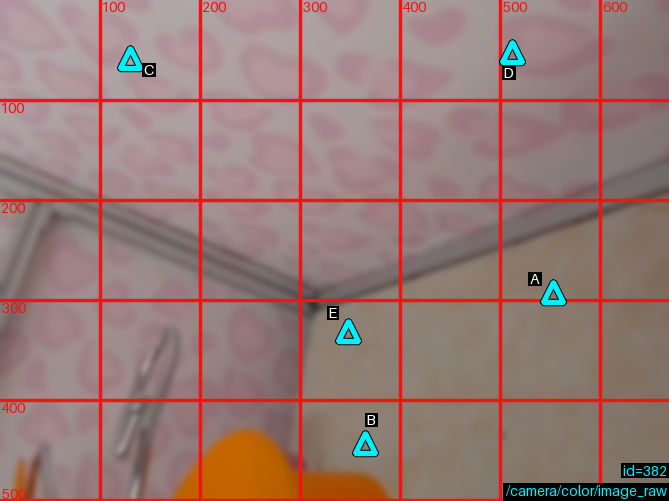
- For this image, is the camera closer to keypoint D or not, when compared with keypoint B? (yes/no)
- Yes
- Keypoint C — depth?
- Relative to the camera, keypoint C sits at a depth of 54 cm.
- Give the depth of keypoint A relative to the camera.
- The depth of keypoint A is 55 cm.
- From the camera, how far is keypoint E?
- The distance from the camera to keypoint E comes out to 80 cm.
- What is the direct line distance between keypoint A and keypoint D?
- Keypoint D lies at a distance from keypoint A of about 18 cm.
